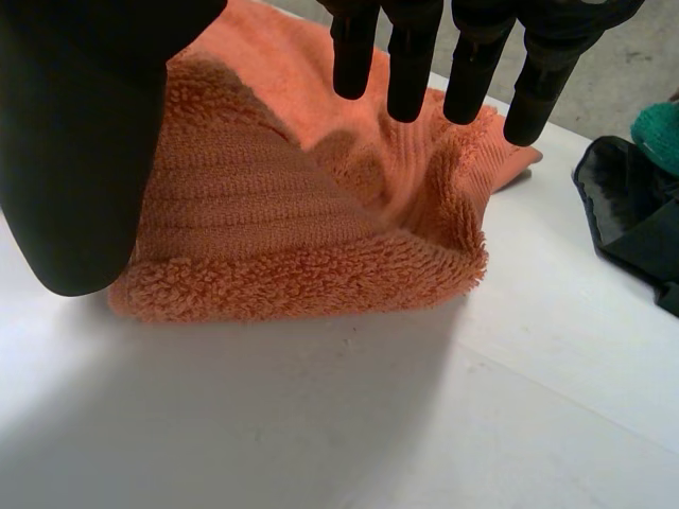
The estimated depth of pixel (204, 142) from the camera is 11.9 centimetres.
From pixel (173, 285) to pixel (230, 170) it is 3.7 centimetres.
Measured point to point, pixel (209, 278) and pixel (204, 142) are 3.9 centimetres apart.
